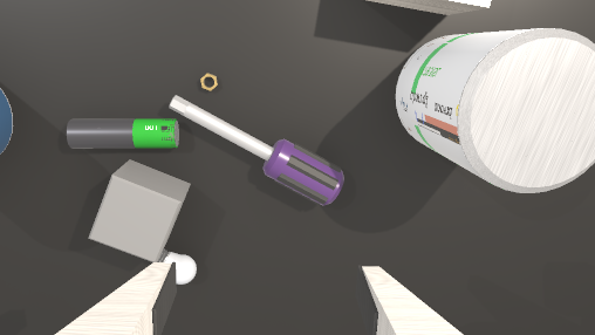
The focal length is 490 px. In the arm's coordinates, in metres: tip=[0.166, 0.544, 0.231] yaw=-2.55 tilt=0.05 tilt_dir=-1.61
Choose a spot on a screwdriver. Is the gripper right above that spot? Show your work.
Screwdriver: at (279, 159)
Going straight down, the gripper lands at: (262, 157)
Gap right in the picture ≈ 0.010 m
Gap up in the picture ≈ 0.001 m
Picture right, in the arm's axes = (cos(yaw), sin(yaw)) = (cos(-2.55), sin(-2.55)) = (-0.830, -0.558)
Picture up, in the arm's axes = (-sin(yaw), cos(yaw)) = (0.558, -0.830)
Move = gap right * picture right + gap up * picture up = 0.010 * (-0.830, -0.558) + 0.001 * (0.558, -0.830) = (-0.008, -0.006) m
Target = tip + move = (0.166, 0.544) + (-0.008, -0.006) = (0.158, 0.538) m
Length of the move = sqrt((-0.008)^2 + (-0.006)^2) = 0.010 m
Lined up (within 0.02 m)? 0.010 < 0.02, so yes
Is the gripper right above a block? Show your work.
Block: at (138, 210)
Going straight down, the gripper lands at: (262, 157)
Gap right in the picture ≈ -0.072 m
Gap up in the picture ≈ -0.028 m
Picture right, in the arm's axes = (cos(yaw), sin(yaw)) = (cos(-2.55), sin(-2.55)) = (-0.830, -0.558)
Picture up, in the arm's axes = (-sin(yaw), cos(yaw)) = (0.558, -0.830)
Move = gap right * picture right + gap up * picture up = -0.072 * (-0.830, -0.558) + (-0.028) * (0.558, -0.830) = (0.044, 0.063) m
Target = tip + move = (0.166, 0.544) + (0.044, 0.063) = (0.210, 0.607) m
Length of the move = sqrt(0.044^2 + 0.063^2) = 0.077 m
Lined up (within 0.02 m)? 0.077 >= 0.02, so no
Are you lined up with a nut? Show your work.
Nut: at (213, 77)
Going straight down, the gripper lands at: (262, 157)
Gap right in the picture ≈ -0.031 m
Gap up in the picture ≈ 0.047 m
Picture right, in the arm's axes = (cos(yaw), sin(yaw)) = (cos(-2.55), sin(-2.55)) = (-0.830, -0.558)
Picture up, in the arm's axes = (-sin(yaw), cos(yaw)) = (0.558, -0.830)
Move = gap right * picture right + gap up * picture up = -0.031 * (-0.830, -0.558) + 0.047 * (0.558, -0.830) = (0.052, -0.022) m
Target = tip + move = (0.166, 0.544) + (0.052, -0.022) = (0.218, 0.522) m
Length of the move = sqrt(0.052^2 + (-0.022)^2) = 0.056 m
Lined up (within 0.02 m)? 0.056 >= 0.02, so no
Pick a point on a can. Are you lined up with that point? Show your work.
Can: at (512, 104)
Going straight down, the gripper lands at: (262, 157)
Gap right in the picture ≈ 0.107 m
Gap up in the picture ≈ 0.046 m
Picture right, in the arm's axes = (cos(yaw), sin(yaw)) = (cos(-2.55), sin(-2.55)) = (-0.830, -0.558)
Picture up, in the arm's axes = (-sin(yaw), cos(yaw)) = (0.558, -0.830)
Move = gap right * picture right + gap up * picture up = 0.107 * (-0.830, -0.558) + 0.046 * (0.558, -0.830) = (-0.063, -0.098) m
Target = tip + move = (0.166, 0.544) + (-0.063, -0.098) = (0.103, 0.446) m
Length of the move = sqrt((-0.063)^2 + (-0.098)^2) = 0.117 m
Lined up (within 0.02 m)? 0.117 >= 0.02, so no
